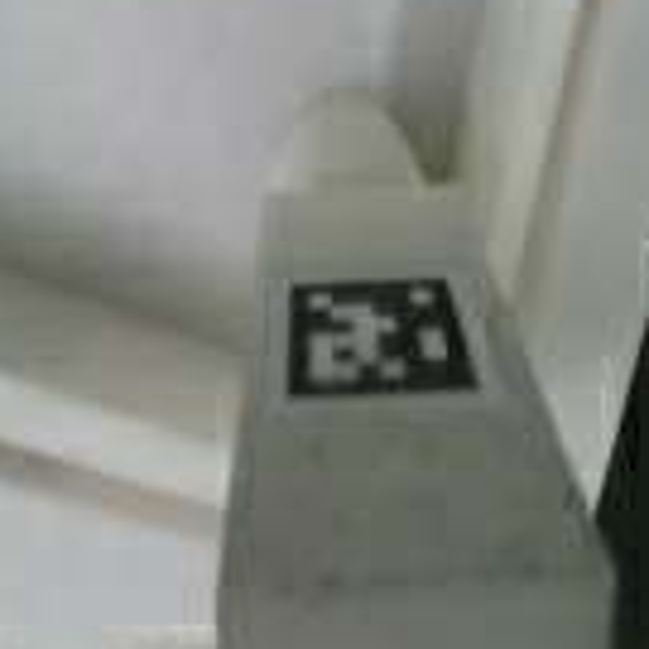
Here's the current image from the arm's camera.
Input: Does the spot at (223, 170) lie beyond 70 millimetres of the camera? Yes or no?
Output: yes
Input: I want to know how far the spot at (223, 170) is from the spot at (55, 579). A rough figure will do.
Output: about 52 millimetres
Input: How far does the camera sit from the spot at (55, 579)? A rough figure will do.
Output: about 135 millimetres
Input: Report the depth value at the spot at (117, 588). A rough figure will do.
Output: about 137 millimetres
Input: What is the depth value of the spot at (588, 242)? A rough figure will do.
Output: about 130 millimetres
Input: The spot at (507, 228) is how far from the camera? A rough figure will do.
Output: about 129 millimetres
Input: What is the Euclidean distance between the spot at (507, 228) and the spot at (588, 242)? A rough figure will do.
Output: about 15 millimetres
